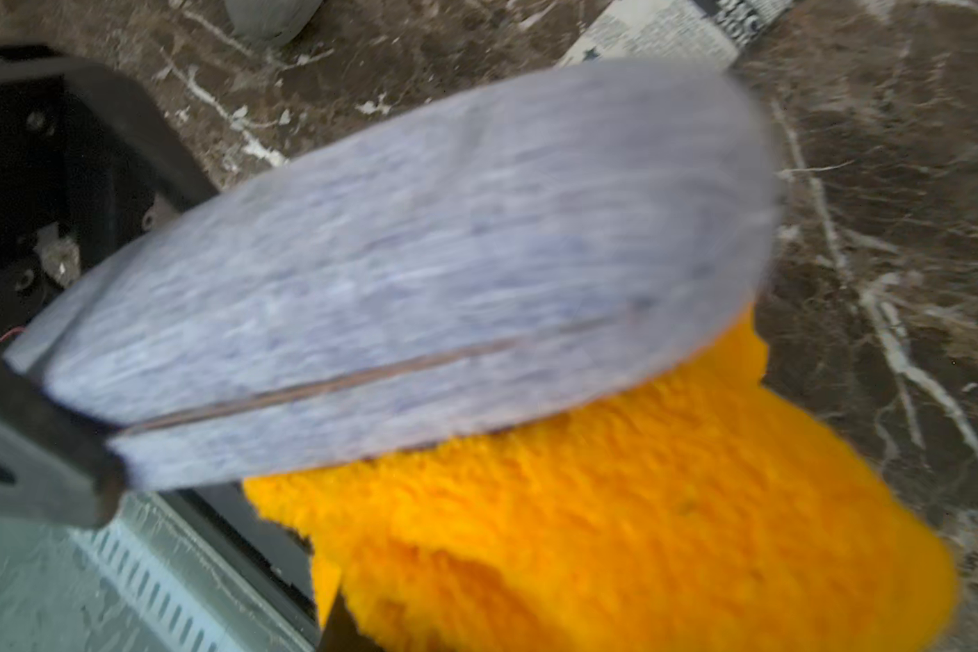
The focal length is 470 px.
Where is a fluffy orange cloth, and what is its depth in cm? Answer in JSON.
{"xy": [669, 532], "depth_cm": 5.3}
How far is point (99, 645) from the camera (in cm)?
32.3
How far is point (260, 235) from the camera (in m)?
0.069
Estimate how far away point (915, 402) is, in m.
0.200
